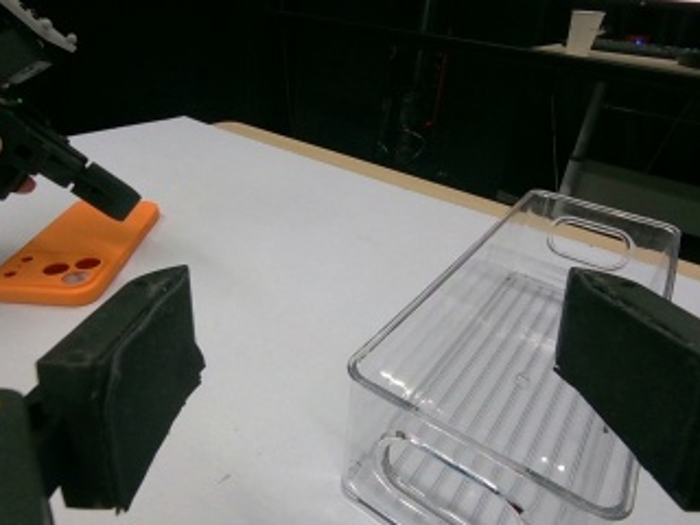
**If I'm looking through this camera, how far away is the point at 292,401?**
26 centimetres

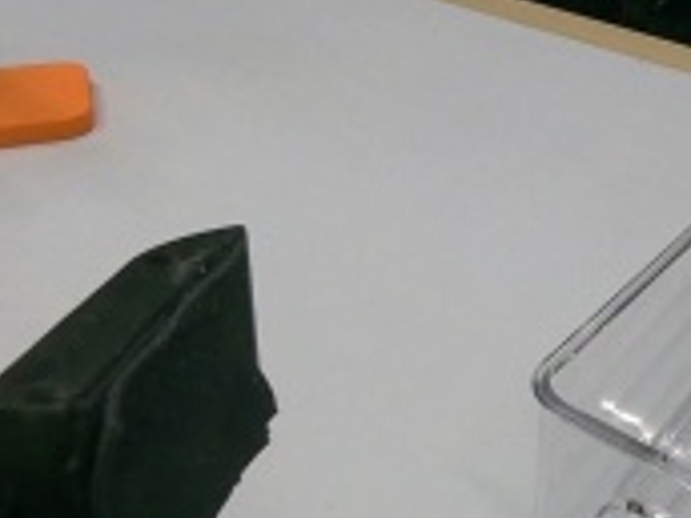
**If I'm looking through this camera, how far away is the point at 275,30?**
56 centimetres

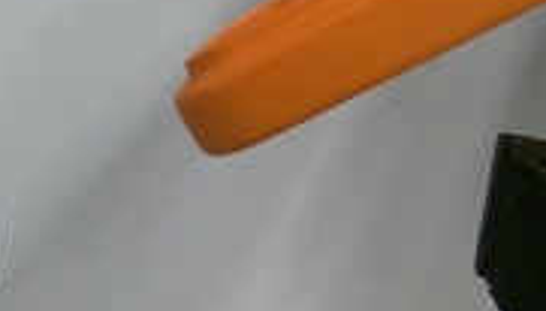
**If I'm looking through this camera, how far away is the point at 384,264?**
28 centimetres

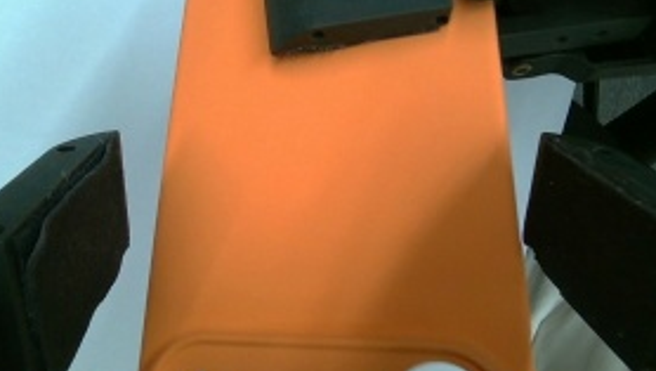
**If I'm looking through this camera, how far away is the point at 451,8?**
10 centimetres

